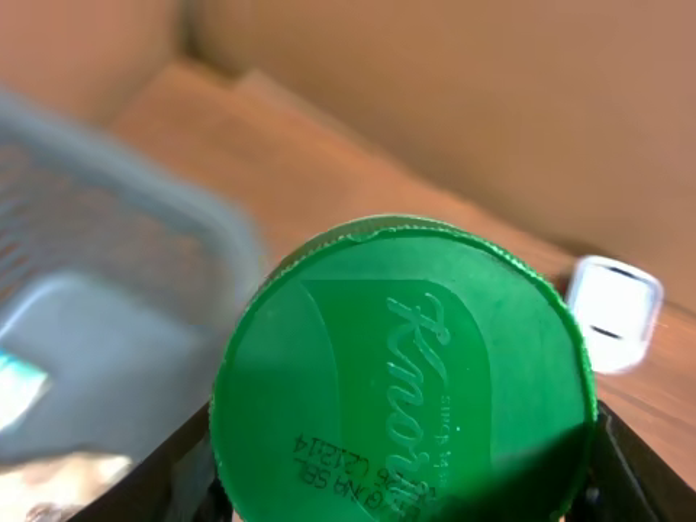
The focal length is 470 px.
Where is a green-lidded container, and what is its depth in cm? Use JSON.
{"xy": [403, 377], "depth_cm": 7.4}
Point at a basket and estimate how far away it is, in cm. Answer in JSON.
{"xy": [41, 247], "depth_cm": 44.7}
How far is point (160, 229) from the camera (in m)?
0.33
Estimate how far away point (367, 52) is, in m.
0.59
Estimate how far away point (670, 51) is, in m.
0.42
